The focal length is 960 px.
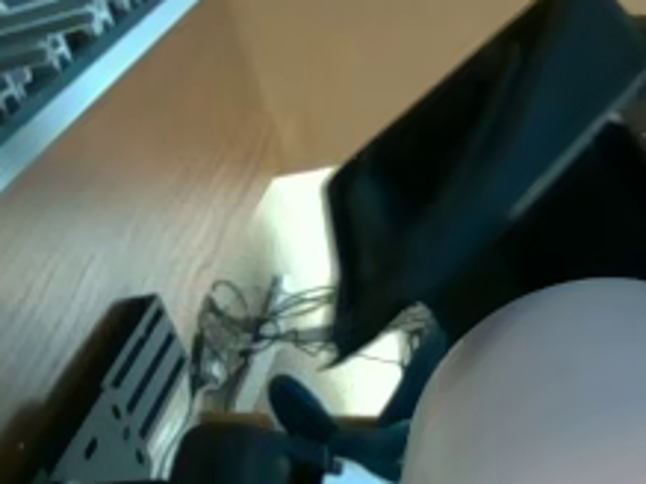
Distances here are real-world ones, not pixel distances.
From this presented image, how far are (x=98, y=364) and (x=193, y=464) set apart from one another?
0.170 meters

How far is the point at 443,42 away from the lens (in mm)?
879

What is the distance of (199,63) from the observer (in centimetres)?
81.6

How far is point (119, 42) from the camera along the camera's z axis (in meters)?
0.520

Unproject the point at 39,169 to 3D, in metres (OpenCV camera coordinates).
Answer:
(-0.165, -0.041, 0.576)

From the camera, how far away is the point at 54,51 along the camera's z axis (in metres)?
0.445

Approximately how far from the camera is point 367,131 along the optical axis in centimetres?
93.7

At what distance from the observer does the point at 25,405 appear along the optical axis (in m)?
0.520

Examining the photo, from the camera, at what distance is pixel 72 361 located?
570 mm

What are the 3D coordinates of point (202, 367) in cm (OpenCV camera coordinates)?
(-8.9, 9.4, 71.1)

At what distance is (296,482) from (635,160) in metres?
0.277

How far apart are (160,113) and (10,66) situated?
32.0 centimetres

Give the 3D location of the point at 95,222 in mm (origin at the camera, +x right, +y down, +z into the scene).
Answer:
(-144, -11, 624)

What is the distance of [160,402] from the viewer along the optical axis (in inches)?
24.08

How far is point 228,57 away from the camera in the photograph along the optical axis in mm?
880
